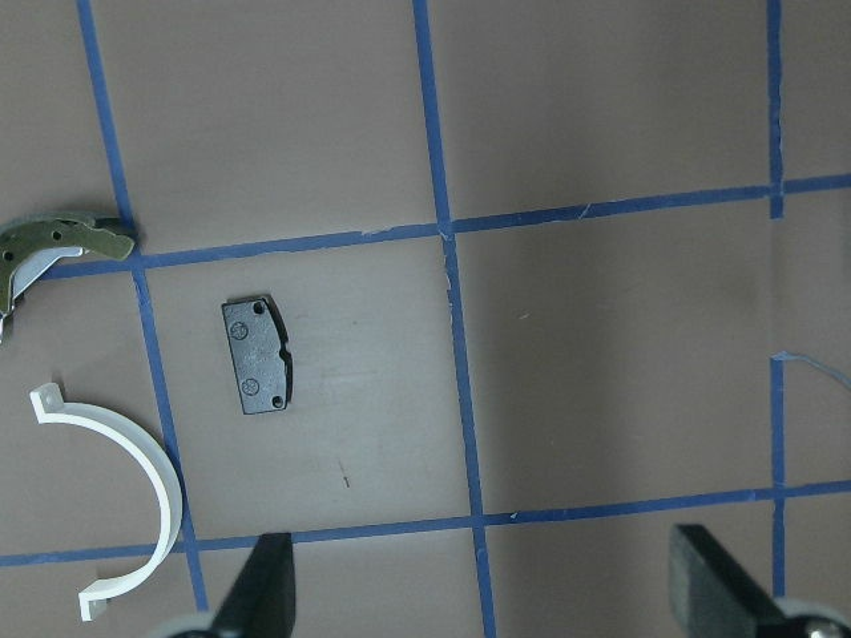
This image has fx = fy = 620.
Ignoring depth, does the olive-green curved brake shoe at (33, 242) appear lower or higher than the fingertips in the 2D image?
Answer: Higher
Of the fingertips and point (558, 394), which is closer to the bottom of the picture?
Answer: The fingertips
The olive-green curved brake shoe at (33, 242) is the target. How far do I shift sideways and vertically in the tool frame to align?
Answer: 30.6 cm left; 8.2 cm up
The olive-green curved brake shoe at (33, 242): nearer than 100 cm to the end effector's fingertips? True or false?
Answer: True
